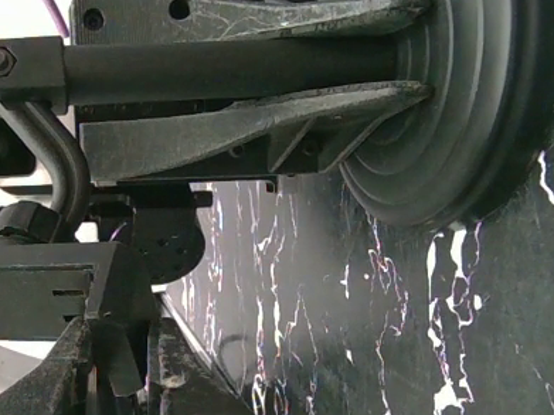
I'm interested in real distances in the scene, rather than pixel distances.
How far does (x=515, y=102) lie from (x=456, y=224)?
5.1 cm

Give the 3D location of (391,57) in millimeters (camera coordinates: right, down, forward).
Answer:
(35, -47, 209)

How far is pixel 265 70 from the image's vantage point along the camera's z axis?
0.652ft

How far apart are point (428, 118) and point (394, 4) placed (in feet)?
0.117

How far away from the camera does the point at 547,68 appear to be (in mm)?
176

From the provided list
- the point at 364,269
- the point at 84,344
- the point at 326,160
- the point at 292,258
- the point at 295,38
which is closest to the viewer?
the point at 84,344

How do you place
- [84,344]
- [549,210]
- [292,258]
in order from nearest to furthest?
[84,344] → [549,210] → [292,258]

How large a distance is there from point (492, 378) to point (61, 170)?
0.147 metres

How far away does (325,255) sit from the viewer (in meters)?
0.316

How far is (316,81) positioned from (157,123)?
0.188 feet

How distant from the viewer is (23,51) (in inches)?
6.79

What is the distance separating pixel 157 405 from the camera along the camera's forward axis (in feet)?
0.291

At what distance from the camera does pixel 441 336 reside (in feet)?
0.745

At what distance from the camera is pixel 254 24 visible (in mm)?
207

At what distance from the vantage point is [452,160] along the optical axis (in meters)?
0.195

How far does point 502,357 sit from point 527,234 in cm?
3.9

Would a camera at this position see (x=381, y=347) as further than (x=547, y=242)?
Yes

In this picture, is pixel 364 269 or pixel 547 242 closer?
pixel 547 242

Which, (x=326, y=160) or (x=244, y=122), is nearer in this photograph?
(x=244, y=122)

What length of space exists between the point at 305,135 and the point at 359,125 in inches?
1.05

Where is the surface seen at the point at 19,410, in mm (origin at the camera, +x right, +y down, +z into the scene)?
(-36, 29, 81)

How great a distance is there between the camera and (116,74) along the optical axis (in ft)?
0.599

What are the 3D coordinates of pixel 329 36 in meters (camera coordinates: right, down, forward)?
(0.015, -0.054, 0.206)
